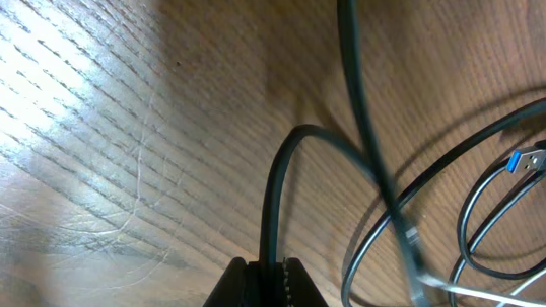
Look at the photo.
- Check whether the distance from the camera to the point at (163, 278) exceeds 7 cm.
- Yep
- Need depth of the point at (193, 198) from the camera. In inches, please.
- 5.5 in
